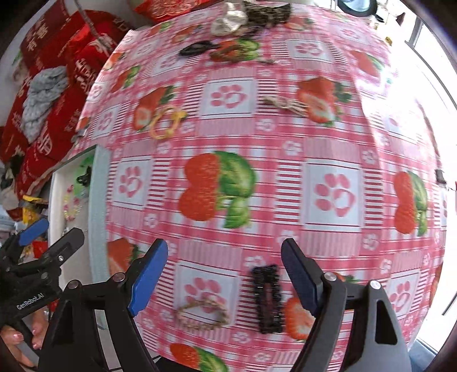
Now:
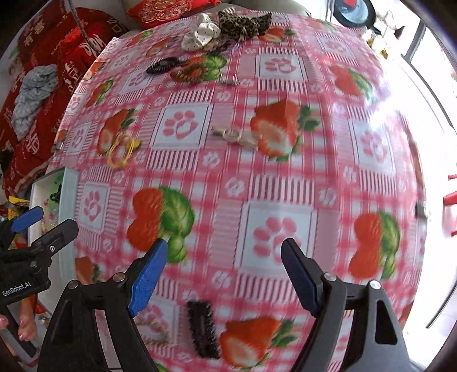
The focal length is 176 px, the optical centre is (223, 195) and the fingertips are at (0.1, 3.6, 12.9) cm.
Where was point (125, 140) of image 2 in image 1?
[168, 113]
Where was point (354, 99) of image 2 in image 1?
[374, 78]
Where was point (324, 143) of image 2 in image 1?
[358, 112]
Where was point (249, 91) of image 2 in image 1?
[287, 69]
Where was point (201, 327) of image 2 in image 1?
[266, 296]
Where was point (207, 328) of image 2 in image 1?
[273, 296]
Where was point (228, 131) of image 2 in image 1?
[277, 100]
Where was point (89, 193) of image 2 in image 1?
[126, 169]
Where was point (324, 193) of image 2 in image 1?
[366, 154]
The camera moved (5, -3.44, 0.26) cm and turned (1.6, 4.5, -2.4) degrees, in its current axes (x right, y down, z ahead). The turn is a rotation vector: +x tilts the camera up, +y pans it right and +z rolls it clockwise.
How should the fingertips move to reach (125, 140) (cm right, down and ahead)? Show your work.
Same point in image 1: (168, 113)
Lens distortion: too large to triangulate
Depth ~ 22.1 cm
Right of the camera ~ -14.5 cm
Down from the camera ~ -8.0 cm
Offset = (right, down, depth) - fingertips = (-14.5, -8.0, 22.1) - (0.1, 3.6, 12.9) = (-14.6, -11.6, 9.2) cm
Between the fingers? no
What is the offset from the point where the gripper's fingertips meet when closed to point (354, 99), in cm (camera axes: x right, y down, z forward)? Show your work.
Same point in image 1: (374, 78)
Lens distortion: too large to triangulate
Depth ~ 17.3 cm
Right of the camera ~ 18.9 cm
Down from the camera ~ -13.9 cm
Offset = (right, down, depth) - fingertips = (18.9, -13.9, 17.3) - (0.1, 3.6, 12.9) = (18.8, -17.5, 4.4) cm
Between the fingers? no
